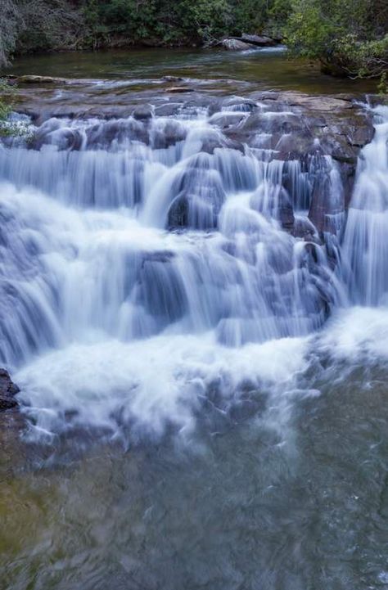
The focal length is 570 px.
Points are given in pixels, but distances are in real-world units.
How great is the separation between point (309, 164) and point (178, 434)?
4.58m

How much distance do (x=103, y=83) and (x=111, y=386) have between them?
8.44 m

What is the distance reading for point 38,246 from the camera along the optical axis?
25.4ft

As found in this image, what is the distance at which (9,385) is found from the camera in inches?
235

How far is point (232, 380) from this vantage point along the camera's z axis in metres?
6.35

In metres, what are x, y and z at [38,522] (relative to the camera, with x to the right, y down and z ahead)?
(-1.23, 1.80, 4.48)

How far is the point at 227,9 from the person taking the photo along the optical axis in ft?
66.2

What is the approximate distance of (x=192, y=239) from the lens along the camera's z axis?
26.0 feet

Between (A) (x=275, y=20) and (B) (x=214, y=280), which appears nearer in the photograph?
(B) (x=214, y=280)

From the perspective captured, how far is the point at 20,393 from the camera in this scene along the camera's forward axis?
6.09 m

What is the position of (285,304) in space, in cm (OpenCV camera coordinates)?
(120, 12, 747)

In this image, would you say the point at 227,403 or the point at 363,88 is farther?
the point at 363,88

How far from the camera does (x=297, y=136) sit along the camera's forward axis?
8.48 meters

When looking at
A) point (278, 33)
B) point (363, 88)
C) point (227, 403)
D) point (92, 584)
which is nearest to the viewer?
point (92, 584)

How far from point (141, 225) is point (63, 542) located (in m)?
5.07

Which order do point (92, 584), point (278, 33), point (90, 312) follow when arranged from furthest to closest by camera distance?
1. point (278, 33)
2. point (90, 312)
3. point (92, 584)

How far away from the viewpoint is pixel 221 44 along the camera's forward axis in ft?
64.2

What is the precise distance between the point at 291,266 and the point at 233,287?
843mm

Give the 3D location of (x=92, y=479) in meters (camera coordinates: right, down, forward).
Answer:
(-0.89, 1.61, 4.94)

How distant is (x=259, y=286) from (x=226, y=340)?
0.92 metres

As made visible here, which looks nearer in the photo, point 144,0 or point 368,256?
point 368,256

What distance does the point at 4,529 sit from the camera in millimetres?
4395

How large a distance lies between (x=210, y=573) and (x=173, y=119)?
6999 mm
